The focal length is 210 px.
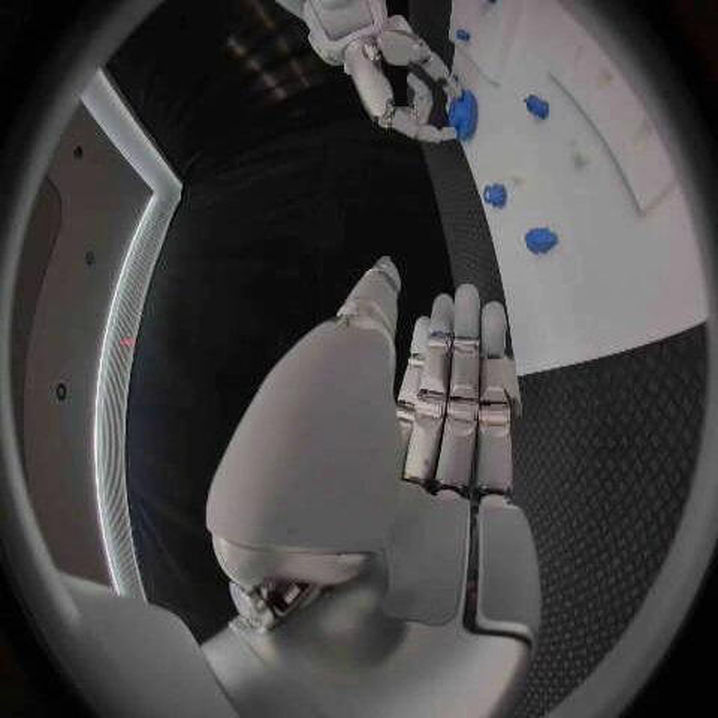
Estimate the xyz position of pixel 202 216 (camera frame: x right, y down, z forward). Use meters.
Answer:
(-0.973, -0.693, 0.886)

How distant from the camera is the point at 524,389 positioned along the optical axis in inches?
6.83

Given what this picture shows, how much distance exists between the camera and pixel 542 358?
14.1cm

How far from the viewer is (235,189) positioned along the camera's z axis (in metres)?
0.887

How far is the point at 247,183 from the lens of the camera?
873 mm

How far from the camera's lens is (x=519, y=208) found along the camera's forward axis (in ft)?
0.471

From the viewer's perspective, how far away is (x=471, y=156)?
0.213 m

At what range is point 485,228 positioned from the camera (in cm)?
23.0

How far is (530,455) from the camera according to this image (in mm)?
159

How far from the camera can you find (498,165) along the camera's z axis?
159 mm
